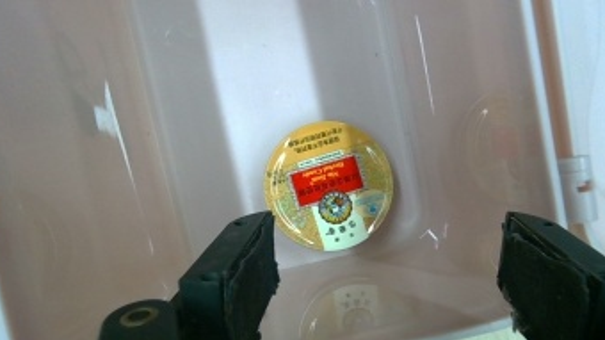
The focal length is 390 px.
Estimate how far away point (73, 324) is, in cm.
22.1
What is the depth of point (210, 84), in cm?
22.0
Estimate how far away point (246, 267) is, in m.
0.079
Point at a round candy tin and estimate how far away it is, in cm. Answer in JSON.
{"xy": [330, 178], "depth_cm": 20.7}
